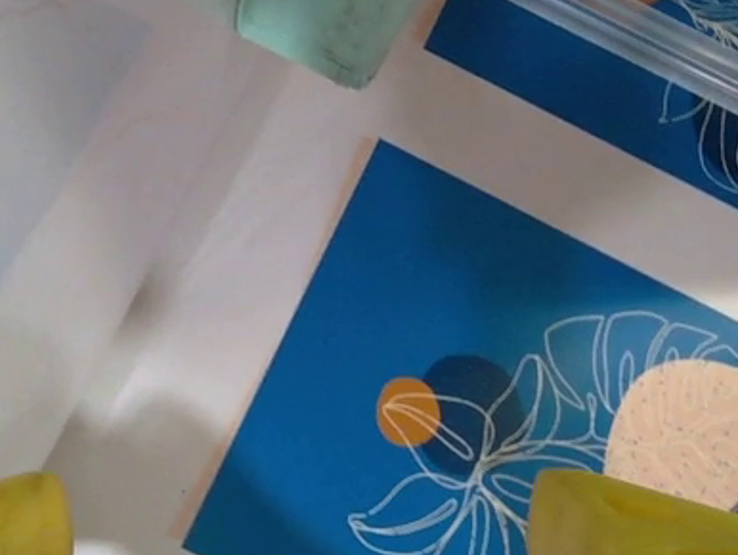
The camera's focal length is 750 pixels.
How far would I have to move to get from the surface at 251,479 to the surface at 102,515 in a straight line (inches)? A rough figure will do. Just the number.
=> 5
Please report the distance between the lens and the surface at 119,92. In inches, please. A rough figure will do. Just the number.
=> 12
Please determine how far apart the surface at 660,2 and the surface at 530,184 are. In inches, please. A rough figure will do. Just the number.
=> 9
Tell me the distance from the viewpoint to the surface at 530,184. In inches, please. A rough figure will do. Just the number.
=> 30
